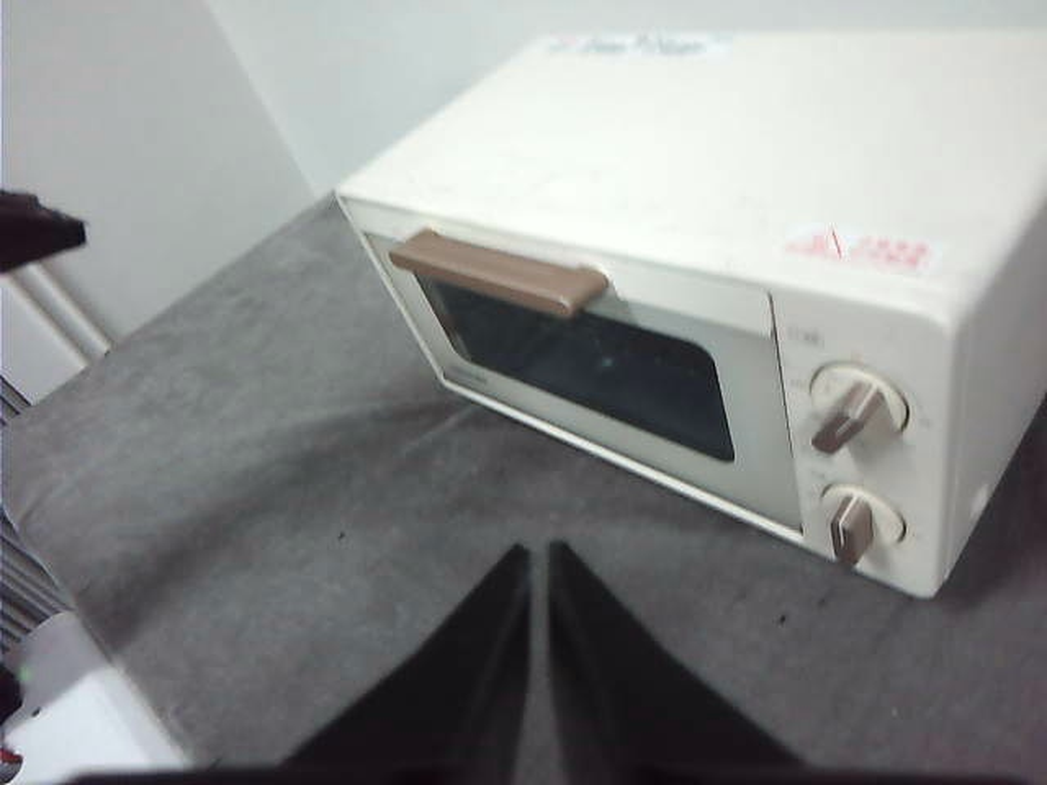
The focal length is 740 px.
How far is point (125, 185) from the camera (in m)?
1.359
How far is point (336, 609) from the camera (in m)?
0.483
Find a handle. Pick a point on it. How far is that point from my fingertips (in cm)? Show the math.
Where the fingertips would meet: pixel (542, 567), depth ≈ 12.3 cm
Handle: pixel (525, 282), depth ≈ 34.3 cm
Forward = object depth − fingertip depth = 34.3 − 12.3 = 22.0 cm
Right of the fingertips ≈ -0.6 cm
Down from the fingertips ≈ -8.0 cm
Straight-line distance = √(forward² + right² + down²) = √(22.0² + (-0.6)² + (-8.0)²) = 23.4 cm
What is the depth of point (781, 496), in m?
0.370
